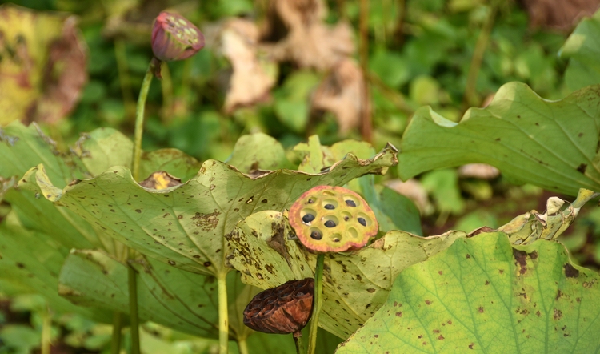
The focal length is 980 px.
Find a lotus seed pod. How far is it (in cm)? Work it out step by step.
Location: (332, 219)
Edge pixels: (289, 213), (378, 226)
Size in the image = √((378 − 289)² + (226 − 213)²) = 90 px
True size ≈ 9.5 cm
Distance from the camera = focal length × true size ÷ size in the image = 980 × 9.5 ÷ 90 = 103.4 cm
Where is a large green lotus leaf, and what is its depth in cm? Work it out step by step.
Location: (194, 207)
Edge pixels: (46, 197), (395, 162)
Size in the image = √((395 − 46)² + (197 − 162)²) = 351 px
True size ≈ 43.1 cm
Distance from the camera = focal length × true size ÷ size in the image = 980 × 43.1 ÷ 351 = 120.3 cm
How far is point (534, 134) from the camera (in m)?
1.396
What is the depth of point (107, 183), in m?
1.160
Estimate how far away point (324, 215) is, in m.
1.040
